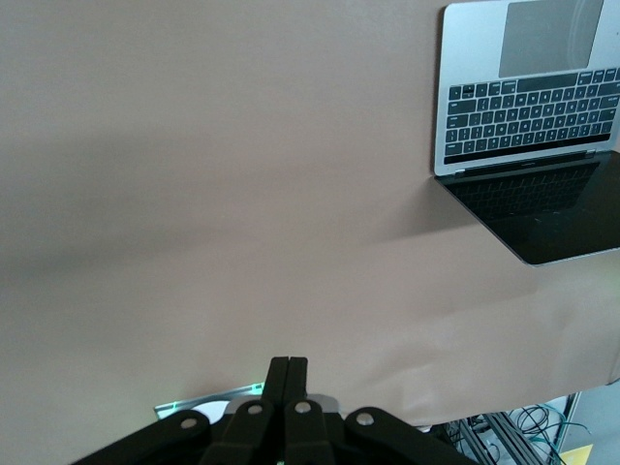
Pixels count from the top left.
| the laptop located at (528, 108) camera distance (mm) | 515 |
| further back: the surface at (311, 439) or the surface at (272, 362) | surface at (272, 362) |
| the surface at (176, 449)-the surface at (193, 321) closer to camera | surface at (176, 449) |
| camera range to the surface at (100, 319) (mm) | 526 |
